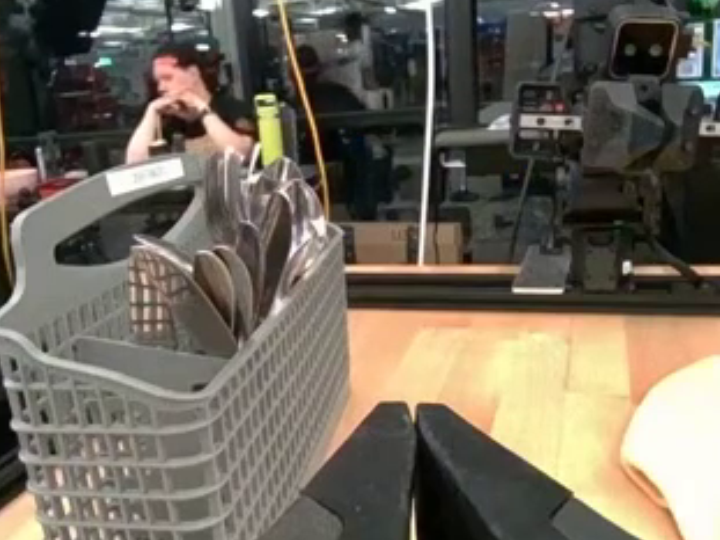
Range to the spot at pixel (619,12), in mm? ~572 millimetres
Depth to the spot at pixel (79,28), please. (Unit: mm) ~3705 millimetres
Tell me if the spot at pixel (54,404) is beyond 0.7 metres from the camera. Nope
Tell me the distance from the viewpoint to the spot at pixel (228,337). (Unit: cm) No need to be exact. ~37 centimetres
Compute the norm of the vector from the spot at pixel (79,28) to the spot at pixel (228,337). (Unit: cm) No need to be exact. ~379 centimetres
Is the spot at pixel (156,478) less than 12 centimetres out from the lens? Nope
